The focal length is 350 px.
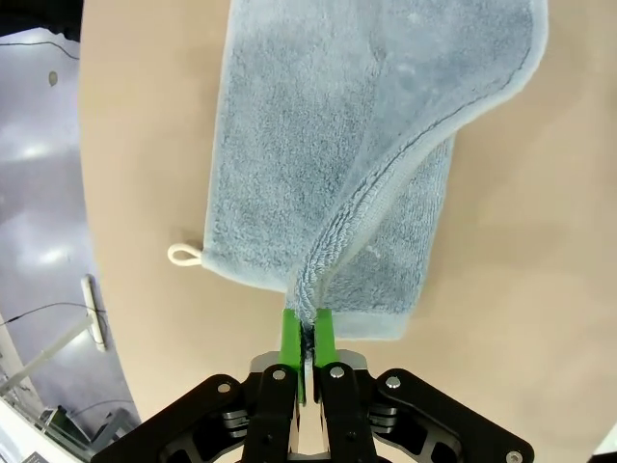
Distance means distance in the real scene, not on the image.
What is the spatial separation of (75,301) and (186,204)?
193.8cm

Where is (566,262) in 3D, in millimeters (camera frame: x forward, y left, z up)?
(207, -192, -18)

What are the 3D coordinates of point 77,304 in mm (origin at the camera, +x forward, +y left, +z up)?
(1704, 1331, -383)

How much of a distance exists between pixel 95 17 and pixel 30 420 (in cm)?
113.4

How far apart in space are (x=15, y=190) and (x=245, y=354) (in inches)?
85.61

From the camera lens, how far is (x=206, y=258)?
0.278 m

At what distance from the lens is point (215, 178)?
0.254m

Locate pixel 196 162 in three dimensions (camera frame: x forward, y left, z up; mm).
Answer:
(256, 85, 58)

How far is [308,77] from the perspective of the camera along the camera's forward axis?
214 mm

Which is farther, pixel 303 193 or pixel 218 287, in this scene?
pixel 218 287

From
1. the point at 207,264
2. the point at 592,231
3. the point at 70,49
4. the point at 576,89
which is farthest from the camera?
the point at 70,49

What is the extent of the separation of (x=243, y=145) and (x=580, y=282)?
27.6 centimetres

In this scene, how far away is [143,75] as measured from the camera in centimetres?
24.4

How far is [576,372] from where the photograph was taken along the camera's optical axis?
0.229 meters

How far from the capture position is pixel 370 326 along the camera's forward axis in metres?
0.248

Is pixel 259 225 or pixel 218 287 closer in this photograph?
pixel 259 225

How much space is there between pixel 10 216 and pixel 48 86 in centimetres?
96.2

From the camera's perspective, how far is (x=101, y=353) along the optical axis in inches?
69.29

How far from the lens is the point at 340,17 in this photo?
195 millimetres

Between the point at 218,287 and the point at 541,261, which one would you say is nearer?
the point at 541,261

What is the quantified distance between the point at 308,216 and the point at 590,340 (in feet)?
0.863

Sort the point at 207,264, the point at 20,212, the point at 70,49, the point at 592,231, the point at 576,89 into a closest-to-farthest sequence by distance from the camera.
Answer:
the point at 576,89 → the point at 592,231 → the point at 207,264 → the point at 70,49 → the point at 20,212

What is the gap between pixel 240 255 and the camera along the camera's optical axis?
271 millimetres
